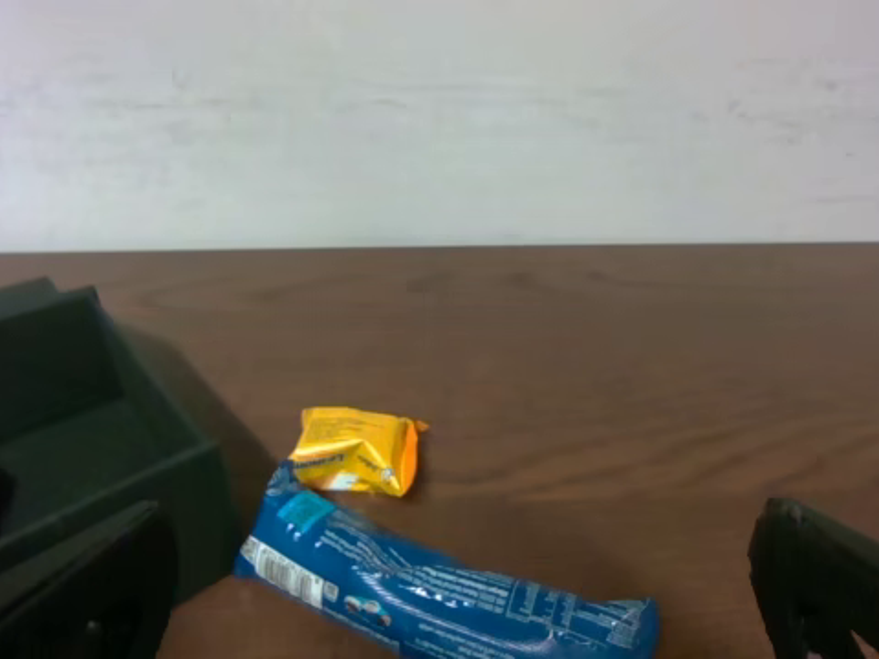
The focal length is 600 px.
Question: Would a 3 inches advance along the gripper axis leave the fingertips short of the level of the yellow packet at pixel [352, 456]?
Answer: yes

Question: If the gripper wants to line up with the yellow packet at pixel [352, 456], which way should it move laterally?
Answer: left

Question: What should the robot do to move the blue packet at pixel [438, 610] to where the yellow packet at pixel [352, 456] is? Give the distances along the camera's left/right, up/down and forward/back. No need to be exact.
Answer: left by 2 inches / up by 2 inches / forward by 3 inches

